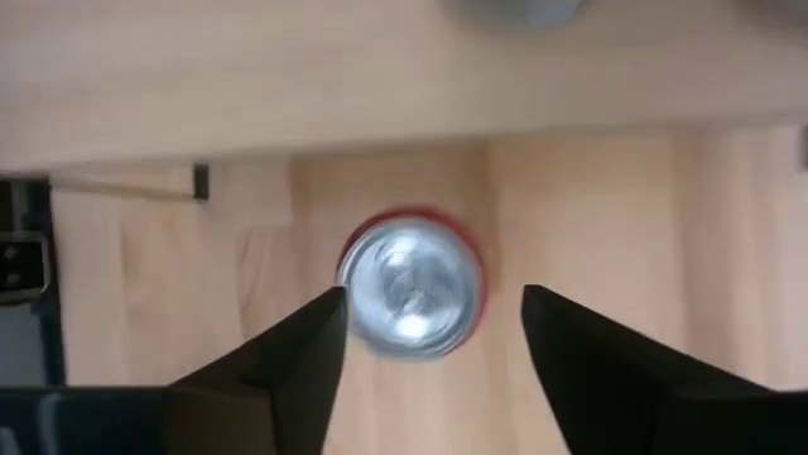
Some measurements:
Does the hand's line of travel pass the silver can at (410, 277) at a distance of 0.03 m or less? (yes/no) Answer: Yes.
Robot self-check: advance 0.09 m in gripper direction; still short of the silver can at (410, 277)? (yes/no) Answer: No.
